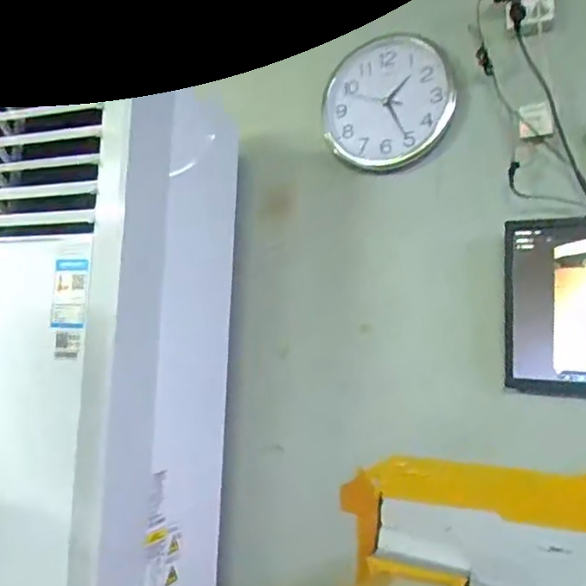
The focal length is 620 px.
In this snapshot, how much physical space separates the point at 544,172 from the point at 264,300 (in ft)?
2.26

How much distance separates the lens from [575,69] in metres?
1.17

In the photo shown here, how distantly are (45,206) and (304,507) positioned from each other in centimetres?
90.4

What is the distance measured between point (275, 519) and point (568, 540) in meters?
0.67

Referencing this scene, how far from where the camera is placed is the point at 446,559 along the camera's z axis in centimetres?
123.7

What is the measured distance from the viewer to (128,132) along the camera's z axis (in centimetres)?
100.0

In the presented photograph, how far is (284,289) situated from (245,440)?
37.9 cm

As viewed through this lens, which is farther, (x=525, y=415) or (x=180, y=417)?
(x=525, y=415)

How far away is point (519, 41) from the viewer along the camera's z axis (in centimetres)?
124.7

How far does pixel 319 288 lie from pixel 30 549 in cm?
80.5

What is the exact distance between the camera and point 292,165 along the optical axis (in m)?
1.46

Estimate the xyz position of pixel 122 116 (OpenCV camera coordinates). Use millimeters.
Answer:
(-274, -284, 999)

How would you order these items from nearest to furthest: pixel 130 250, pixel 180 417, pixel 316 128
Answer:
pixel 130 250
pixel 180 417
pixel 316 128

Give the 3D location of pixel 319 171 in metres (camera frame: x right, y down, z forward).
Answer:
(0.061, -0.283, 1.449)

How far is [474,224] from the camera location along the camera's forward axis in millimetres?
1257

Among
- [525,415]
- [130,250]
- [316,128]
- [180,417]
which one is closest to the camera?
[130,250]

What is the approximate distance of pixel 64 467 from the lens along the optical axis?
1013 mm

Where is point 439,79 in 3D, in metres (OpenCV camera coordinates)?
(0.313, -0.456, 1.326)

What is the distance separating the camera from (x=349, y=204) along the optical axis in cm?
143.1

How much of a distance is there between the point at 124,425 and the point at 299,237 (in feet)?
2.23

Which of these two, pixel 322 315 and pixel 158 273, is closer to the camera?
pixel 158 273

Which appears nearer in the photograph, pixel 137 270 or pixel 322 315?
pixel 137 270

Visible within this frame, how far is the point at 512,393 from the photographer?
4.092ft
